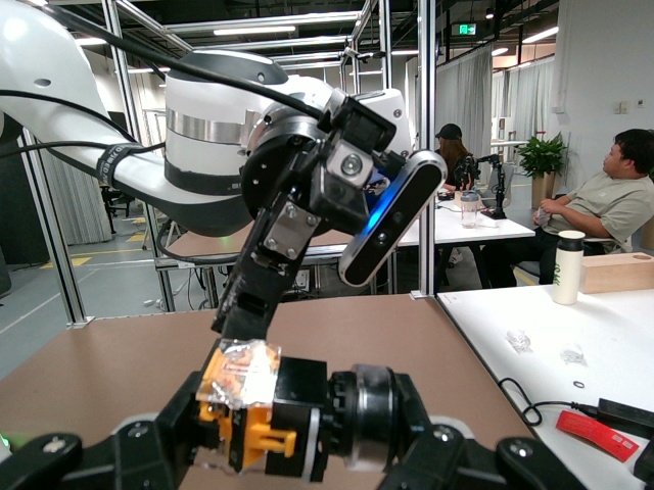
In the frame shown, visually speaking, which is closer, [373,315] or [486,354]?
[486,354]

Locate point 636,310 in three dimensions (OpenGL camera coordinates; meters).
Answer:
(0.881, -0.185, -1.125)

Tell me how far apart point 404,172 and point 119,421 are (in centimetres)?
85.0

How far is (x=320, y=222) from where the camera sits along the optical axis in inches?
9.67

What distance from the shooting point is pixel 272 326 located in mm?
1169

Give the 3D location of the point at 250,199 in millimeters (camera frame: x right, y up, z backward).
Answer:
(-53, 32, -268)

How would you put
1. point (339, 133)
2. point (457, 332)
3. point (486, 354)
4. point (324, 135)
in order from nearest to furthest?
point (339, 133) < point (324, 135) < point (486, 354) < point (457, 332)

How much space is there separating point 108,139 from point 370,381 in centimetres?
38.0

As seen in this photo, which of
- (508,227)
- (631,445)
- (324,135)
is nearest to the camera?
(324,135)

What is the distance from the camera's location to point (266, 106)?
0.964 ft

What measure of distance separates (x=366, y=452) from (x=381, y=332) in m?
1.00

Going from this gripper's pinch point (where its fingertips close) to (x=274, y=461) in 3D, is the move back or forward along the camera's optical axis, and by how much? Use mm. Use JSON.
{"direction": "back", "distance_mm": 43}

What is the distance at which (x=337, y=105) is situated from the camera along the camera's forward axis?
22.3cm

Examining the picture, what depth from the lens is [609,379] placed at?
0.85m

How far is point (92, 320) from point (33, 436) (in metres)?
0.54

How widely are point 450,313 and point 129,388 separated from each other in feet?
2.88

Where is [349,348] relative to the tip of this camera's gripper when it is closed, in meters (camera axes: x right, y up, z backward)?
(0.064, -0.206, -0.867)

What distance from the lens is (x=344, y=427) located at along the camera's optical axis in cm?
12.2

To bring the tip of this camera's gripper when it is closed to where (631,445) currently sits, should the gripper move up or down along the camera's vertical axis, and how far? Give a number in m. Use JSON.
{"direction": "down", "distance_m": 0.279}

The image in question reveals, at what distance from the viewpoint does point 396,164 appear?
9.66 inches

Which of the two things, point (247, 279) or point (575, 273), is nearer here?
point (247, 279)

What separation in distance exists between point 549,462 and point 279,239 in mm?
173

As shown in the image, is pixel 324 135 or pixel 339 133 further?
pixel 324 135

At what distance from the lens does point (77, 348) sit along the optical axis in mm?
1110

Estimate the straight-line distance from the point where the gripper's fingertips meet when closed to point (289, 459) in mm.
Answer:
44

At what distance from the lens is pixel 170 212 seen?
1.219 feet

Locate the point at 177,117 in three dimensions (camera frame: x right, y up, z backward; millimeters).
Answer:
(-122, 103, -314)
